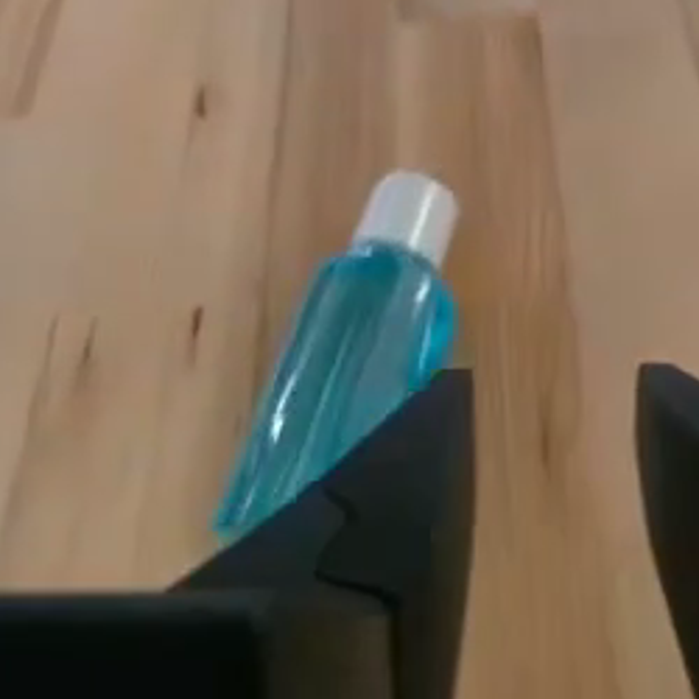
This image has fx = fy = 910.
### camera to the small teal bottle at 367,350 distance pls
Measure in cm.
Around 20 cm.

### I'd like to know the width of the white cap. Measure in cm.
Around 2 cm.

### If you stretched a string from the white cap at 409,211 straight to the small teal bottle at 367,350, how long would it be? Measure in cm.
Around 4 cm.

